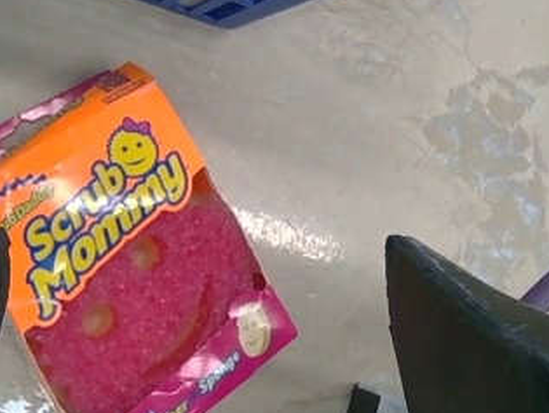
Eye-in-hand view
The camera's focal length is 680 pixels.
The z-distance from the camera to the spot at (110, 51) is 325 mm.
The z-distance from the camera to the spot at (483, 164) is 423 mm.
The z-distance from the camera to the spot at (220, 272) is 304 mm.
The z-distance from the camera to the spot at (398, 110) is 398 mm.
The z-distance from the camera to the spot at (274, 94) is 364 mm.
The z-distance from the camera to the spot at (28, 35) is 308 mm.
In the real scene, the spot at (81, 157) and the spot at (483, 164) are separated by 255 mm, point to point.
